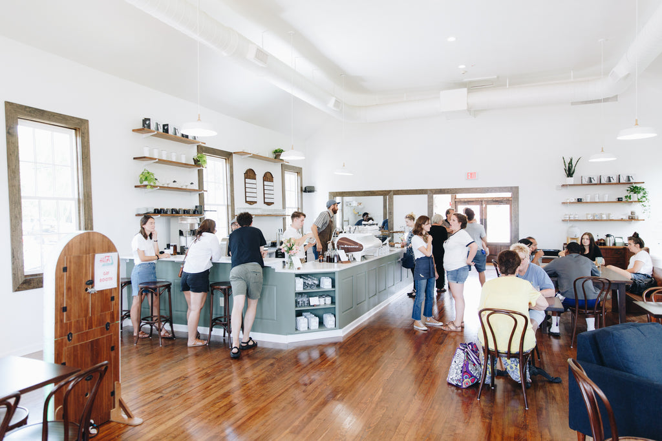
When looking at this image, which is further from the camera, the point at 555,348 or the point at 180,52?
the point at 180,52

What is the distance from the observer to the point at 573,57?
7.18 metres

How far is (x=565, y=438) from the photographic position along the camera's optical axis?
2.72 metres

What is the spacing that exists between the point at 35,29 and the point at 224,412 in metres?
4.79

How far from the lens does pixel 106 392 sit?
296 cm

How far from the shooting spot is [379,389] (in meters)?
3.56

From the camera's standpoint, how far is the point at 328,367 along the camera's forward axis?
408 centimetres

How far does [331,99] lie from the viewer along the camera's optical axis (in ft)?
26.3

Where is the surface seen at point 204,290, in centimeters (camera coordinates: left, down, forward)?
(151, 84, 474)

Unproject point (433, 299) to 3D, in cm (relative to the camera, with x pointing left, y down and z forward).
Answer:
(-143, 110, 555)

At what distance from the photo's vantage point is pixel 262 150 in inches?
366

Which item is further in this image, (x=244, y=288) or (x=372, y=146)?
(x=372, y=146)

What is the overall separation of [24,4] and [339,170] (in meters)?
5.62

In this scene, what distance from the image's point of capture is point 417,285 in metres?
5.27

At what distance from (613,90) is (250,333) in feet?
25.2

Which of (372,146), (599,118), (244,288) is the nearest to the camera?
(244,288)

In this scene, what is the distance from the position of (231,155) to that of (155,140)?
1.96 m

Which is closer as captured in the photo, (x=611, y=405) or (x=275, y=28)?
(x=611, y=405)

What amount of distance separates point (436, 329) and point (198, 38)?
4692mm

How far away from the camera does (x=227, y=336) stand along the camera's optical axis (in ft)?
16.7

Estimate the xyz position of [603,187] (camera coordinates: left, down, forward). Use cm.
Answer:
(-589, -71, 861)

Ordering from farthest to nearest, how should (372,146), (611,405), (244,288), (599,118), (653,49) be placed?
1. (372,146)
2. (599,118)
3. (653,49)
4. (244,288)
5. (611,405)

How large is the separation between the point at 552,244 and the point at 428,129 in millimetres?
3931
